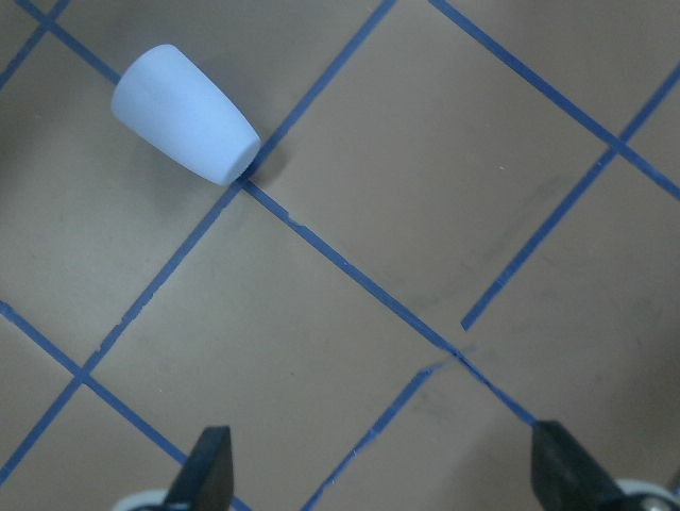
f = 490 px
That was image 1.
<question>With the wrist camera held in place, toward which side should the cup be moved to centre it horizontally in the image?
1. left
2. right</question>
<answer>2</answer>
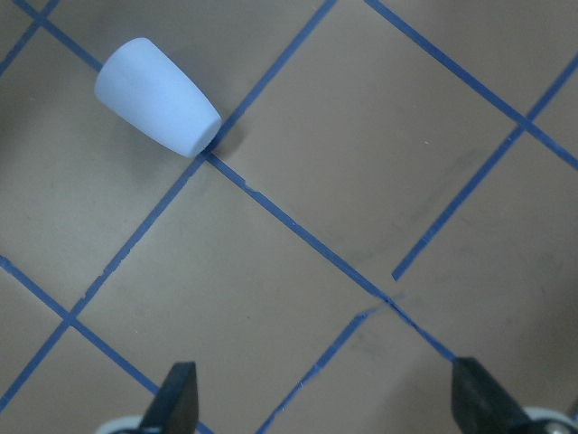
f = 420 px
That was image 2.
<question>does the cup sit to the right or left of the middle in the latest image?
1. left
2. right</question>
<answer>1</answer>
